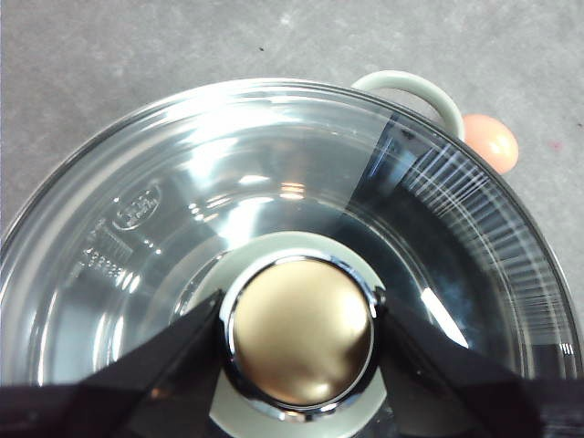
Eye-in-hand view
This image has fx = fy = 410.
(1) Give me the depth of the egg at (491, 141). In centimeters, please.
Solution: 33.0
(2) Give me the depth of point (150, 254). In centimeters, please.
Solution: 20.2
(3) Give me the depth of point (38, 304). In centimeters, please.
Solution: 16.9
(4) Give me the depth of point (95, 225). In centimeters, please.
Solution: 18.0
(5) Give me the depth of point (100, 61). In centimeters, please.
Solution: 35.3
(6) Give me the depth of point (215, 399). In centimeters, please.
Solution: 12.2
